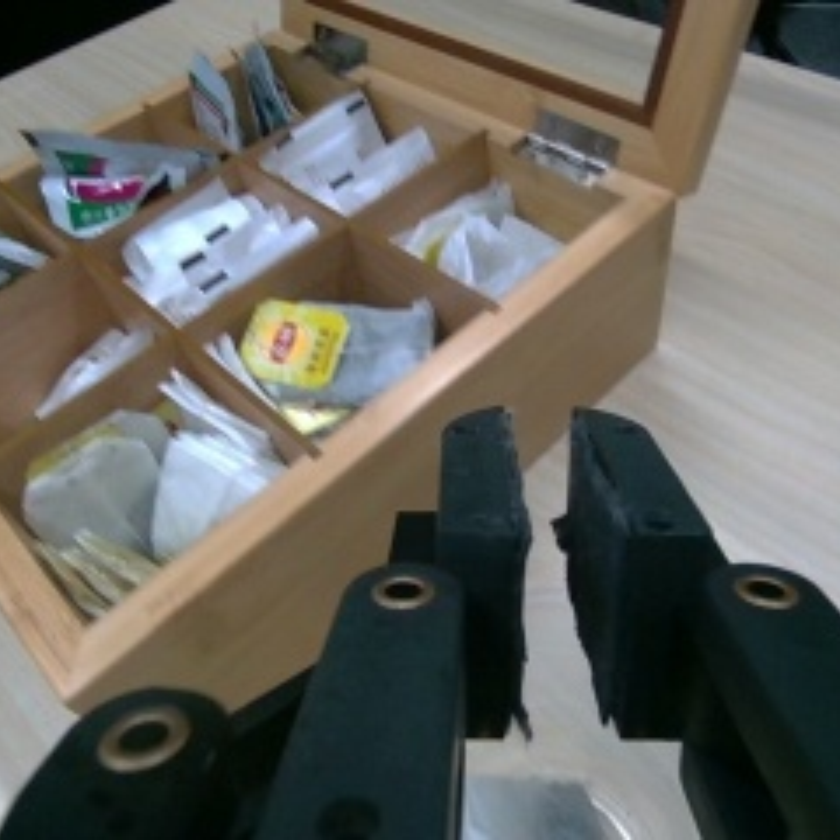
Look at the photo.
Quick check: width of the yellow tag at pixel [299, 330]? Answer: 3 cm
